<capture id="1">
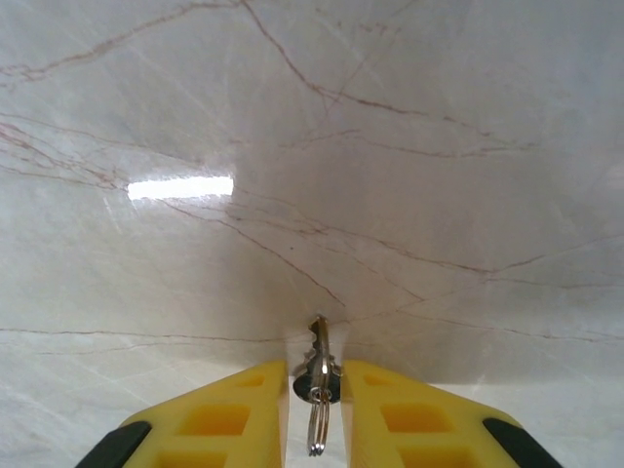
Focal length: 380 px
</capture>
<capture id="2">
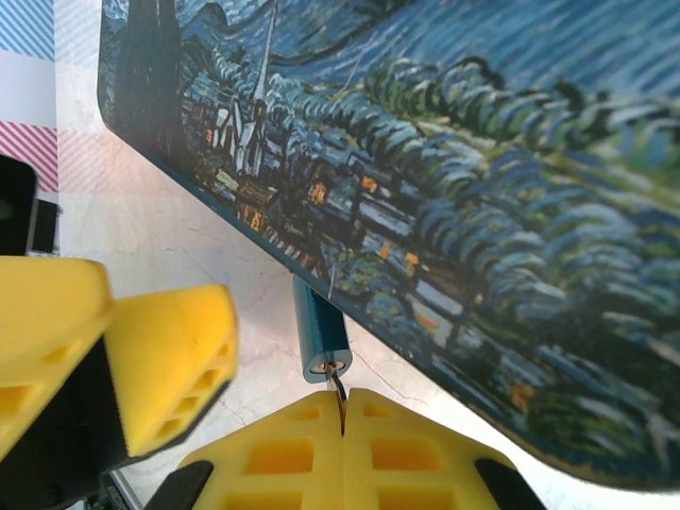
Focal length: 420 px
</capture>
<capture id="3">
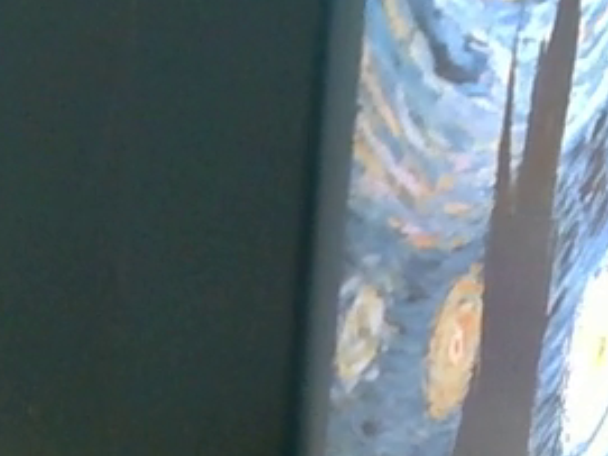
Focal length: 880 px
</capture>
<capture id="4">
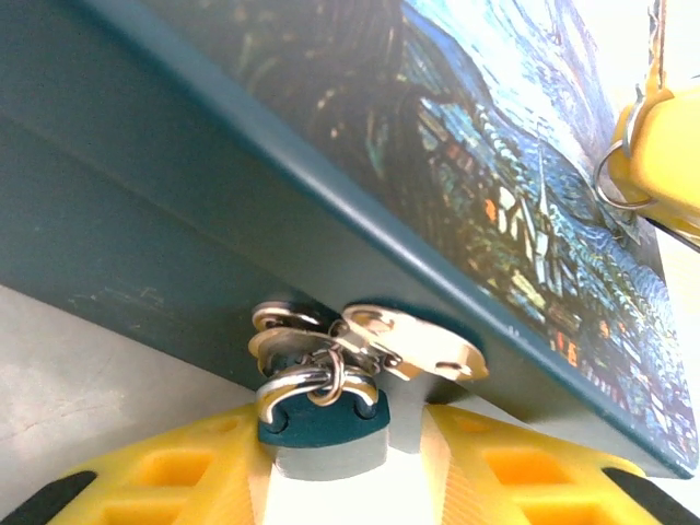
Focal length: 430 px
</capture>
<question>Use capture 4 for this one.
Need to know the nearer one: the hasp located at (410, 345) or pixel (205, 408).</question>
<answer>the hasp located at (410, 345)</answer>
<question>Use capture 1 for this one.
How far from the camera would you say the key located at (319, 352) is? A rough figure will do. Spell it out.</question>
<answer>nine centimetres</answer>
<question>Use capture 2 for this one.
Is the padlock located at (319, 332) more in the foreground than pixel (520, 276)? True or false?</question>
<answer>false</answer>
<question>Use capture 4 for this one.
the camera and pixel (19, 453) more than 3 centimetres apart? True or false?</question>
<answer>true</answer>
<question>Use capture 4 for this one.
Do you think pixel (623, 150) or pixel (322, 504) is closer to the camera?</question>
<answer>pixel (623, 150)</answer>
